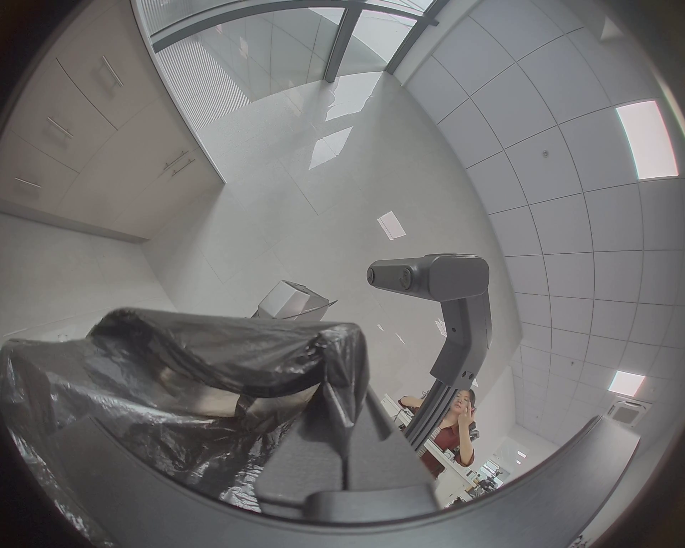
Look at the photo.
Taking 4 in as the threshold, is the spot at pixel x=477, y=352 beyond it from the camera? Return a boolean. True
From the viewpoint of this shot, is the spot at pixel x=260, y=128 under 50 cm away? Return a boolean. False
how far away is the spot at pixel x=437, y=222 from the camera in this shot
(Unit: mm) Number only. 1538
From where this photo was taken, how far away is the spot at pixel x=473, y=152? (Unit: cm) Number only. 145.3
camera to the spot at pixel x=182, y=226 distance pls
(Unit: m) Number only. 0.992
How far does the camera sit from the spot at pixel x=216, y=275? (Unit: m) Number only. 1.075
